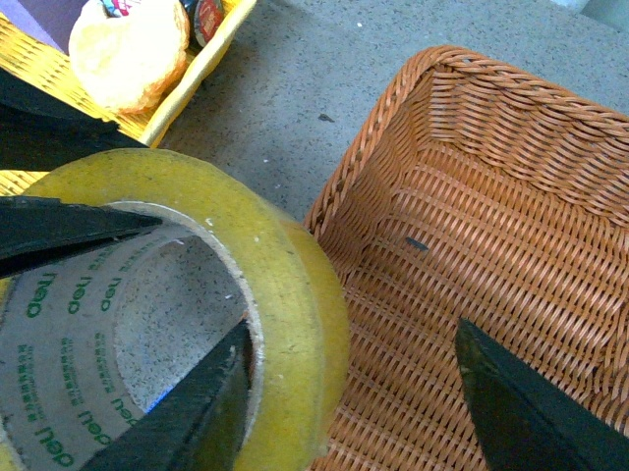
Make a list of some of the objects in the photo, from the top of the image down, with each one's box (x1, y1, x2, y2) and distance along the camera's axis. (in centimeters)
cream round object: [69, 0, 190, 114]; 25.7 cm
yellow plastic basket: [0, 0, 256, 147]; 31.0 cm
brown wicker basket: [306, 46, 629, 471]; 28.0 cm

